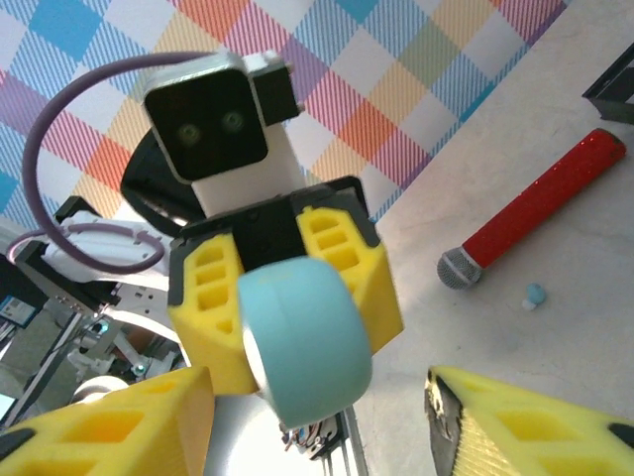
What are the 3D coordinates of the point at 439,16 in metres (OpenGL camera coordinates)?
(0.227, 0.399, -0.691)

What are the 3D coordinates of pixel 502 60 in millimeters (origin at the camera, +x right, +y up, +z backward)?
(362, 339, -733)

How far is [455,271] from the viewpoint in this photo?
45.6 centimetres

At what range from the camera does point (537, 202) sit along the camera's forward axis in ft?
1.40

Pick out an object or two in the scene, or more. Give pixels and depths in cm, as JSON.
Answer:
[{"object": "red microphone", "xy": [536, 207], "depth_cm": 42.6}, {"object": "tiny blue earbud", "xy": [536, 296], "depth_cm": 38.6}, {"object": "case", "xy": [302, 343], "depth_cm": 9.4}]

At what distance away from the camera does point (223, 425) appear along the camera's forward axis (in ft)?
2.81

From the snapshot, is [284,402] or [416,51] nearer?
[284,402]

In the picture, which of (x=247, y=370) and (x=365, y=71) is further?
(x=365, y=71)

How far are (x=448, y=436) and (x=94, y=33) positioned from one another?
2.623 feet

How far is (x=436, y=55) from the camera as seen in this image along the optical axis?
0.72 metres

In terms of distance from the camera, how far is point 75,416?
0.07 metres

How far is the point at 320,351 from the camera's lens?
0.09 metres

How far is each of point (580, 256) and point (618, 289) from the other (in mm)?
53

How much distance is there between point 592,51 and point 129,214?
833 millimetres

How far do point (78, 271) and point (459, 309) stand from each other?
0.45 metres

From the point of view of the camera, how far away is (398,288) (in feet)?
1.98

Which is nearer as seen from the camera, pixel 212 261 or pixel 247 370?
pixel 247 370

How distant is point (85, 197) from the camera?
769 millimetres
